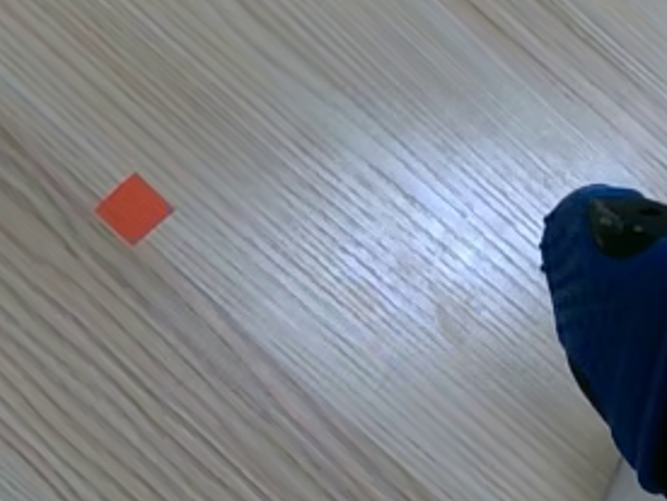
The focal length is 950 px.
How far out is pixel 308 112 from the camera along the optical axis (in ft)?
1.18

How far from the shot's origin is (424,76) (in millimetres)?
376

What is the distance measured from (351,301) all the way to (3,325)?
0.395 feet

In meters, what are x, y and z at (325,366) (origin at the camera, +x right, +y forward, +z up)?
(-0.003, 0.340, -0.041)

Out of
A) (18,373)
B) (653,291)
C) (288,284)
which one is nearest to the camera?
(653,291)

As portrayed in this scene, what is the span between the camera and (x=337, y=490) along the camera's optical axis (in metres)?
0.33

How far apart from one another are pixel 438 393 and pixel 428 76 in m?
0.12

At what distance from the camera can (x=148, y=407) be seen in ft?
1.05

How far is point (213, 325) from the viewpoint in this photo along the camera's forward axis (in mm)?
332

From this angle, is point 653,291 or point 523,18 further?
point 523,18

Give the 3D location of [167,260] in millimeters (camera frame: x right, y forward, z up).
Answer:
(-58, 333, -3)

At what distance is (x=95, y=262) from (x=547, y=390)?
0.17 m

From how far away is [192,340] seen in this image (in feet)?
1.08

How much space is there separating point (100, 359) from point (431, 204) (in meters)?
0.14

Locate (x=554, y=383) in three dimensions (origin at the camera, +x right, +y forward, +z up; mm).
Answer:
(84, 362, -50)

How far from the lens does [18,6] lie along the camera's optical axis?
33.7 centimetres

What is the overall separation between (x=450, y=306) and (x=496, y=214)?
0.04 metres

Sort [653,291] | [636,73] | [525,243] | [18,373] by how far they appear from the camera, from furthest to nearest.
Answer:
1. [636,73]
2. [525,243]
3. [18,373]
4. [653,291]

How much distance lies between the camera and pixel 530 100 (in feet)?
1.27

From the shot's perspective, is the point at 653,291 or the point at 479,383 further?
the point at 479,383

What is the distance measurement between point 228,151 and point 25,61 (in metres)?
0.08

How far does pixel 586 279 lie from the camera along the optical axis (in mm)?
117

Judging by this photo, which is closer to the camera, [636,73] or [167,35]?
[167,35]
